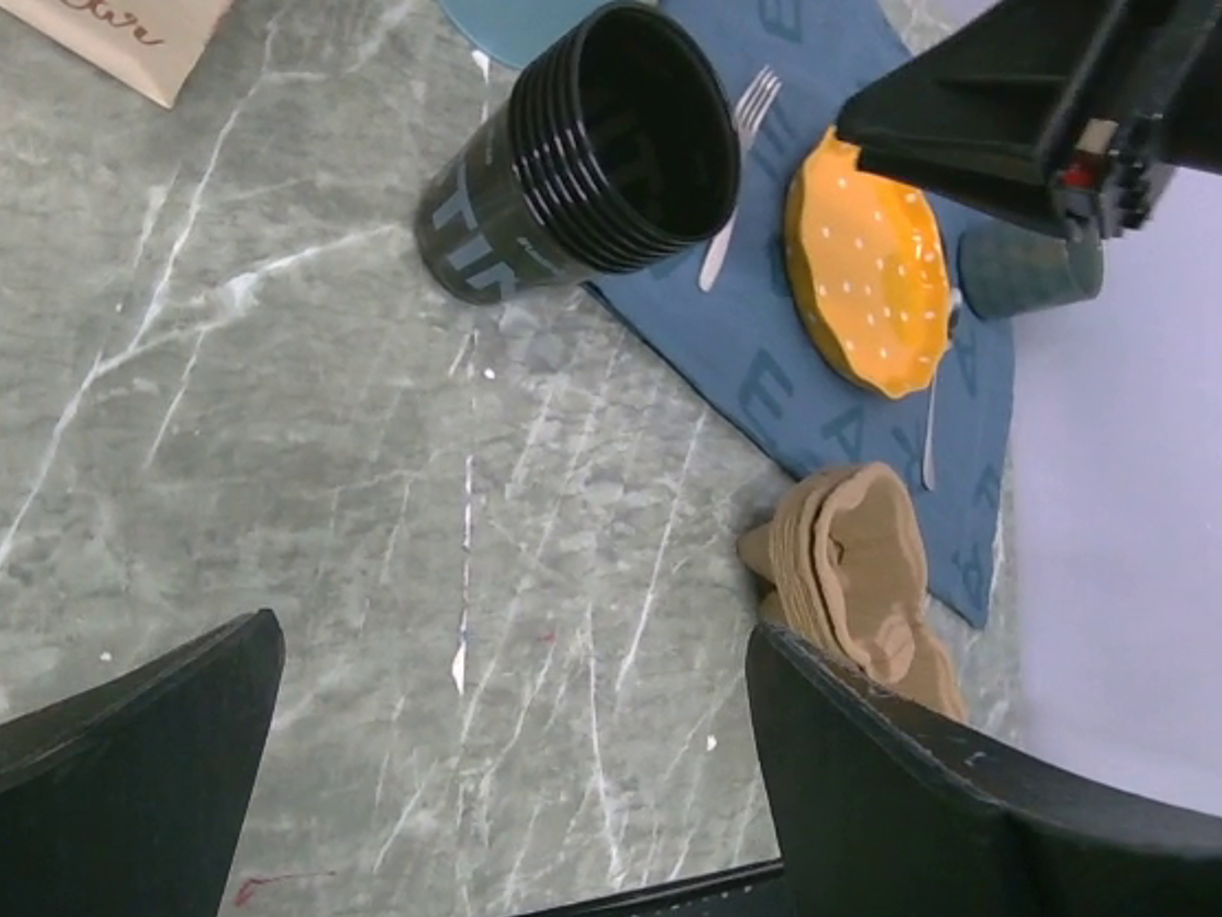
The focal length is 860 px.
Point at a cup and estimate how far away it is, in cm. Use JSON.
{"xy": [535, 207], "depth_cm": 31.7}
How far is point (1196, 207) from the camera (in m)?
0.73
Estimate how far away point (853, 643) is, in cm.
47.5
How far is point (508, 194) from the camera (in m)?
0.32
